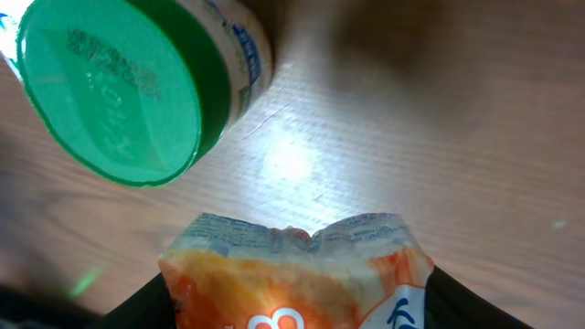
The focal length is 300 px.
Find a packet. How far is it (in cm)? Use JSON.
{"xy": [257, 277], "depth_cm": 6.9}
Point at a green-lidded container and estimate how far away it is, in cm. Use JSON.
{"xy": [144, 69], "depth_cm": 8.9}
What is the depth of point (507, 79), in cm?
14.0
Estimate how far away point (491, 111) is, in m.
0.149
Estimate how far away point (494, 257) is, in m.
0.189
